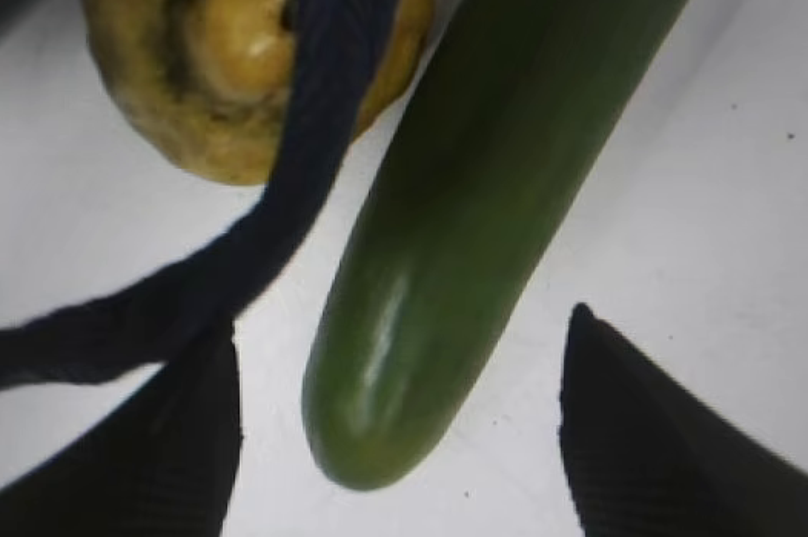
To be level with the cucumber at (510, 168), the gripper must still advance 46 mm.
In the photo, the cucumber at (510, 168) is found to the right of the gripper.
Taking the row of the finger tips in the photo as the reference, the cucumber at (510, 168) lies above it.
